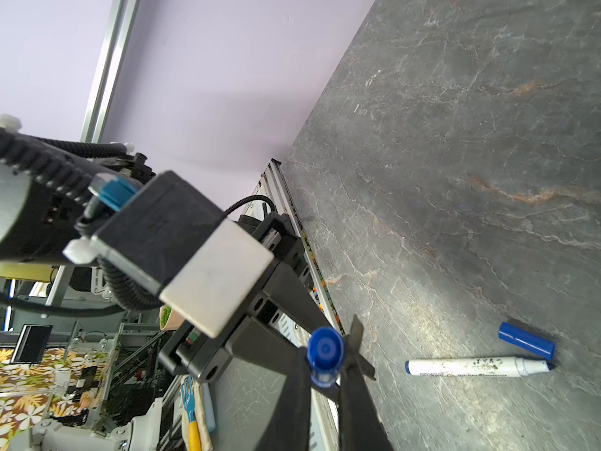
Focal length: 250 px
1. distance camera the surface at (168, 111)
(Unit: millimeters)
It's 599 millimetres away.
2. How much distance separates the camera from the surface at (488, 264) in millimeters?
Somewhere near 230 millimetres.
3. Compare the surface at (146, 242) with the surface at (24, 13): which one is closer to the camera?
The surface at (146, 242) is closest.
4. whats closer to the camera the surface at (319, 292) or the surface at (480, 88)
the surface at (480, 88)
